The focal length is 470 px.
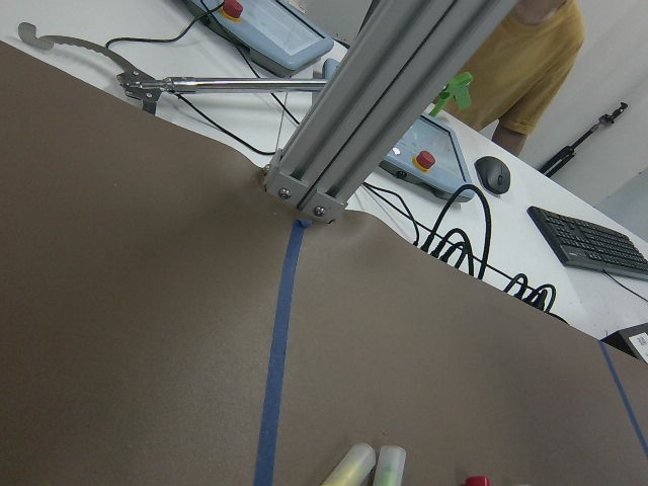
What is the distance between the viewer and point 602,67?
2.03m

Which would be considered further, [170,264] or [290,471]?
[170,264]

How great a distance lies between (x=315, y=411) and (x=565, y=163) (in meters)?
2.31

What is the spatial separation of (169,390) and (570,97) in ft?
7.70

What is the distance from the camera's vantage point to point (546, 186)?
1.17 metres

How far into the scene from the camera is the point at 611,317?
0.88 meters

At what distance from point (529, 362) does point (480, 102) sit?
903mm

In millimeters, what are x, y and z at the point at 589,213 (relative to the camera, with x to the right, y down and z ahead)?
(703, -84, 1241)

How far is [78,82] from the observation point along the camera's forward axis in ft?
1.12

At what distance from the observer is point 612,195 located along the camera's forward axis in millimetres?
1998

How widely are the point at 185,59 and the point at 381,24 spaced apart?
429 mm

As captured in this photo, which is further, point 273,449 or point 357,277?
point 357,277

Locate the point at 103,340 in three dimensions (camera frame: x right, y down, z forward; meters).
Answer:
(-0.110, 0.048, 0.235)

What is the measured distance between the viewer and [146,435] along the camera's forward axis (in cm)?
21.9

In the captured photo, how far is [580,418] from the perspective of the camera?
0.43 m

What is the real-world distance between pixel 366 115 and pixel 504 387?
0.823 ft

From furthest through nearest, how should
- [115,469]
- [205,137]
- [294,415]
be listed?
1. [205,137]
2. [294,415]
3. [115,469]

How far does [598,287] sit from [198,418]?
3.068ft

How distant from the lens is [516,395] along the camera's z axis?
0.40 meters

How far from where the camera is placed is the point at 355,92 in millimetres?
319

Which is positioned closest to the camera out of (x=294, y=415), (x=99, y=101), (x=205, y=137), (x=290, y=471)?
(x=290, y=471)

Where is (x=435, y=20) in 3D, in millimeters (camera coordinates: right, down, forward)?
(68, -137, 286)
